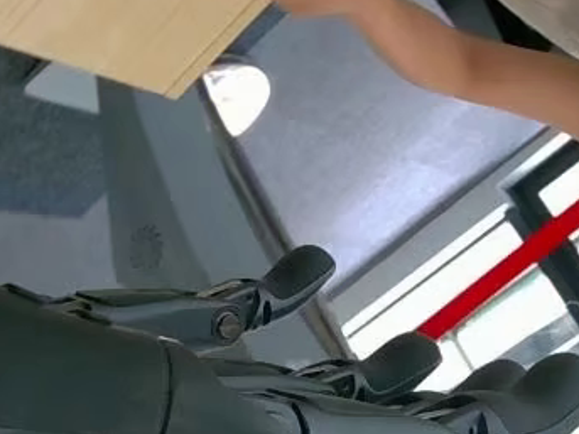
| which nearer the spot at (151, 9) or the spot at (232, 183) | the spot at (151, 9) |
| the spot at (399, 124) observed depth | 2.7 meters |
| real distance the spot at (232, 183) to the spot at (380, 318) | 2.6 meters |
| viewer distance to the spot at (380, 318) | 4.1 meters |
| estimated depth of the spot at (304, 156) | 2.6 meters |
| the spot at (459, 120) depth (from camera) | 2.9 meters |
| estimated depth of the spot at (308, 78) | 2.2 meters |
